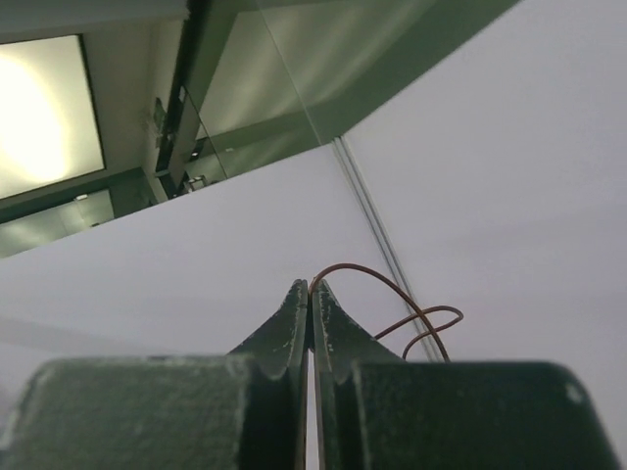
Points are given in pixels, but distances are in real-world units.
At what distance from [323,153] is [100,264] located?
0.648m

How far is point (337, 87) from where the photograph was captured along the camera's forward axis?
168.4 centimetres

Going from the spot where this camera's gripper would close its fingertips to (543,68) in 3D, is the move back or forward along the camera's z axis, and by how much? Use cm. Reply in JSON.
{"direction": "forward", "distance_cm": 48.6}

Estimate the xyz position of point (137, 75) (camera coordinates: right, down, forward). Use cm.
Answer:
(-149.1, -138.4, 319.3)

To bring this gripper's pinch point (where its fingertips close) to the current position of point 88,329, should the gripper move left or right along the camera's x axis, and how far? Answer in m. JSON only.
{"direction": "left", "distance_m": 0.473}

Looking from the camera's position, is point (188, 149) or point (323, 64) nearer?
point (323, 64)

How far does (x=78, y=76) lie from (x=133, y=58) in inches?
17.06

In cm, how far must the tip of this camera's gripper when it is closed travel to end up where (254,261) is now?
83.4

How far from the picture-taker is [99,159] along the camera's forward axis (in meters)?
3.965

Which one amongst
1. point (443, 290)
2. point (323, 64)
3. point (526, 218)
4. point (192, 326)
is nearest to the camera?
point (526, 218)

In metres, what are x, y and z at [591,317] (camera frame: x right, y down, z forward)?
(0.528, 0.148, 0.722)

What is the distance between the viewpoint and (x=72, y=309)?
791 millimetres

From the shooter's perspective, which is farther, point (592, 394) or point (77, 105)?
point (77, 105)

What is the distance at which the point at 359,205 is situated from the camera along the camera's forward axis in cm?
112.8

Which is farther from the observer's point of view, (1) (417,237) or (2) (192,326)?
(1) (417,237)

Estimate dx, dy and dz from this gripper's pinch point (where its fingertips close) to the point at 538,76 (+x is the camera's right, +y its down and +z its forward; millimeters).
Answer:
(383, -296, 497)

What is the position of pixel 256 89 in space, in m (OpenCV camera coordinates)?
(-0.396, -1.020, 2.582)

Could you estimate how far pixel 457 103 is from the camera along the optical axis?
2.585 feet

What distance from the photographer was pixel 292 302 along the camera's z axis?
0.116 meters

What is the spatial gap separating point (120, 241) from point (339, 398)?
3.017 ft

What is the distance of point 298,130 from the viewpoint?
7.938 ft

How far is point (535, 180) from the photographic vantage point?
713 millimetres

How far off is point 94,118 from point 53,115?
0.328m

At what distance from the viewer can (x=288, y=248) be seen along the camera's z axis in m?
1.015

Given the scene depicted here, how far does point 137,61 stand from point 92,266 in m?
2.856

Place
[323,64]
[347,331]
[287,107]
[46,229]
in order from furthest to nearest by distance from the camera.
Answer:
1. [46,229]
2. [287,107]
3. [323,64]
4. [347,331]

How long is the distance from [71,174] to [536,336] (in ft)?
14.625
